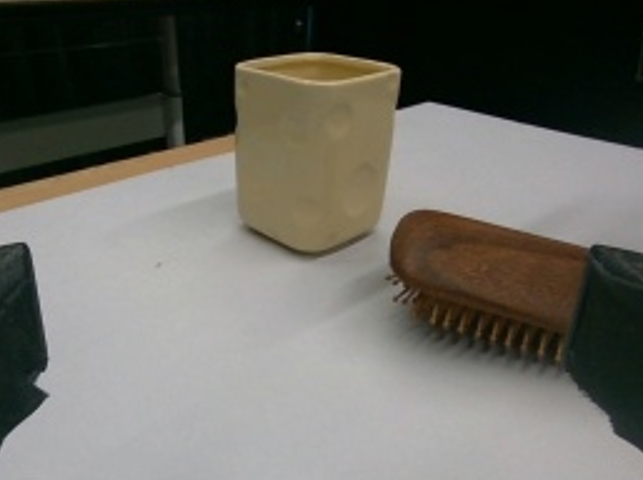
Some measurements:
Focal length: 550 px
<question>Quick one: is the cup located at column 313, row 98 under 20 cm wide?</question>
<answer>Yes</answer>
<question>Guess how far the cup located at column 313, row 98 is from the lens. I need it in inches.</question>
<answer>Around 11.6 in.</answer>
